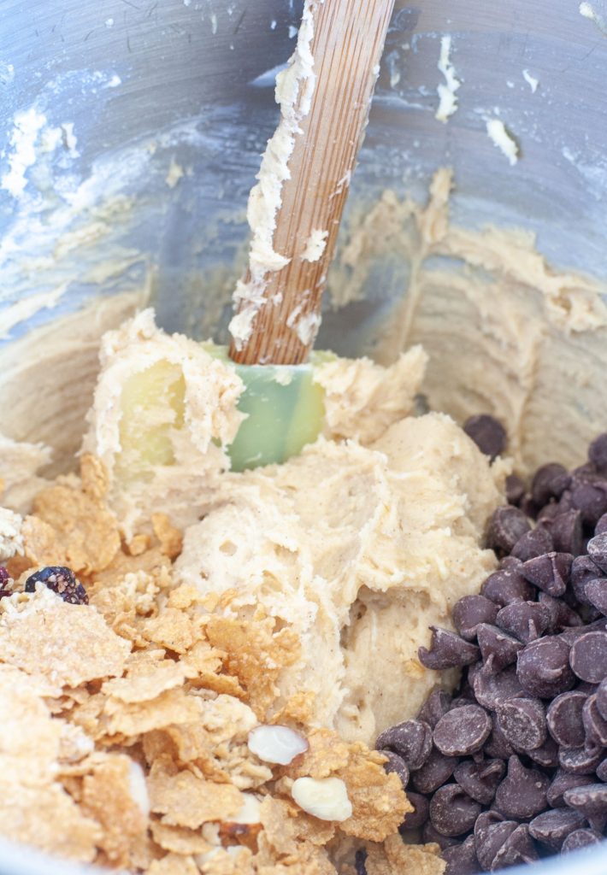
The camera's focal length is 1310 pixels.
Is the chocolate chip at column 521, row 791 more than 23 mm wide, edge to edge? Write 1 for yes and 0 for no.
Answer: 0
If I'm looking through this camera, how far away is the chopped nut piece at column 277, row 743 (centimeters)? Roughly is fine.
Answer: Roughly 25 cm.
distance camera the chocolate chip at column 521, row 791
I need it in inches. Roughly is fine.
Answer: Close to 10 in.
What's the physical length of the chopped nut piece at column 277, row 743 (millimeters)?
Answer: around 12 mm
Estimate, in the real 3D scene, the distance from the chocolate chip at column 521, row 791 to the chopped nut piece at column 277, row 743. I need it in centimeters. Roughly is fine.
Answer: Best guess: 5 cm.
